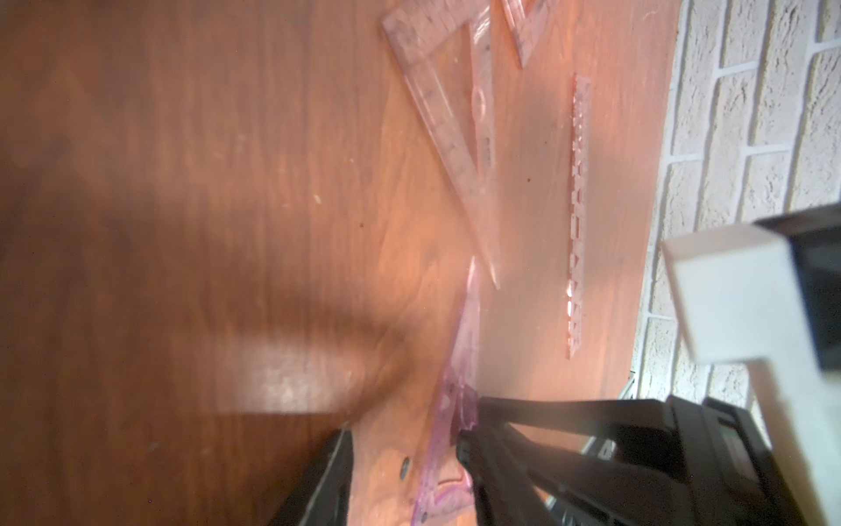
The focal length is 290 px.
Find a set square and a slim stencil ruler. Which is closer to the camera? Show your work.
Set square: pixel (459, 364), depth ≈ 13.9 cm
Slim stencil ruler: pixel (579, 214), depth ≈ 23.0 cm
Comparison: 13.9 < 23.0
Closer to the camera: set square
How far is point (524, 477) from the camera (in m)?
0.070
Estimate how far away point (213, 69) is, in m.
0.063
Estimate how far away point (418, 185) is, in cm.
10.8
